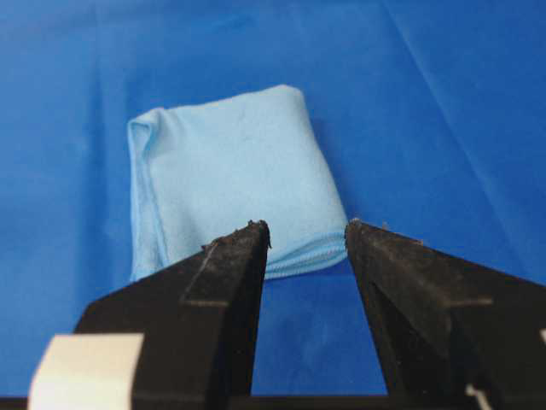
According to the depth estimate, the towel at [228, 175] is 389 mm from the camera.
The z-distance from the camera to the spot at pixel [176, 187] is 385 mm.
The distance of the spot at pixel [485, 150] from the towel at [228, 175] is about 196 mm.
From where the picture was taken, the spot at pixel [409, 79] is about 472 mm away.
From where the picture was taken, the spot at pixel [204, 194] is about 382 mm away.
